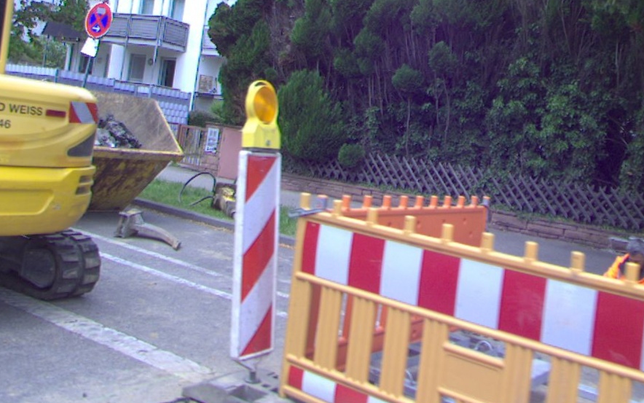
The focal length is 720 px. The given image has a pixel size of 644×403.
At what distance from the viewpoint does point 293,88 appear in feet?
46.1

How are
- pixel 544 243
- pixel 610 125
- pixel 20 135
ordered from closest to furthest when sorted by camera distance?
1. pixel 20 135
2. pixel 544 243
3. pixel 610 125

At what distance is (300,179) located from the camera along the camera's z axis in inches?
573

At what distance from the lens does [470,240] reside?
527 centimetres

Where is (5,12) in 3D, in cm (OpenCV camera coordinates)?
(-203, -118, 487)

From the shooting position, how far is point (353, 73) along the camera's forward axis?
13436 mm

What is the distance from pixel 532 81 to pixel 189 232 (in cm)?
621

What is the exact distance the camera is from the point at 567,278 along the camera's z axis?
864cm

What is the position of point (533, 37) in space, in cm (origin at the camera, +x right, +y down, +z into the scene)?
(367, -273, 1198)

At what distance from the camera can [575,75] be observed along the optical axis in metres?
11.5

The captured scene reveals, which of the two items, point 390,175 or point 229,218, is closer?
point 229,218

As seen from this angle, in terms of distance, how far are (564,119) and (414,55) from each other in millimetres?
2933

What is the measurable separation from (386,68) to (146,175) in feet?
17.3

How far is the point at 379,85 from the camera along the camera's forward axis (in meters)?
13.3

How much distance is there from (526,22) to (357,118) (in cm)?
387

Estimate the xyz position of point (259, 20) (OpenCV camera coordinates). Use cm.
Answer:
(-126, -357, 1472)

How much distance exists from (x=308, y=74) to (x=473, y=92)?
3.55 metres

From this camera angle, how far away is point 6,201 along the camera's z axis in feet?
15.3

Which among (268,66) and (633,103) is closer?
(633,103)

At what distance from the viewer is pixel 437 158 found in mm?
12779

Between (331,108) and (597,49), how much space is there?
17.4 feet

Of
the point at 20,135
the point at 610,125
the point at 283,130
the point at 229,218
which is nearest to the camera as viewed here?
the point at 20,135

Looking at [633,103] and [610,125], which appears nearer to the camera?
[633,103]
